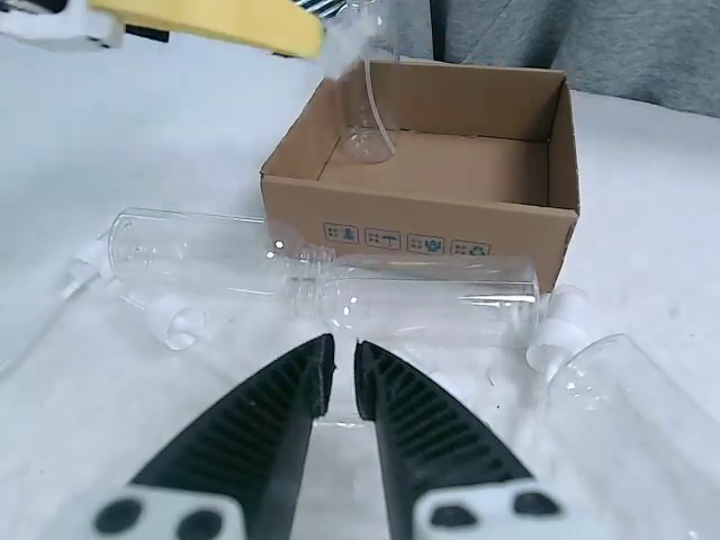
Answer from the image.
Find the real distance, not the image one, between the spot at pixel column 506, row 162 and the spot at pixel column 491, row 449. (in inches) 12.6 inches
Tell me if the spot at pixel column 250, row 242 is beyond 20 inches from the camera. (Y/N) N
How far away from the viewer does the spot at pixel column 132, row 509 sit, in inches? 2.8 inches
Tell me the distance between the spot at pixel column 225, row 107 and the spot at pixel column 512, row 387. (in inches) 13.5 inches
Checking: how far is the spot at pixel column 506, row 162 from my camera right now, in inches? 15.0 inches
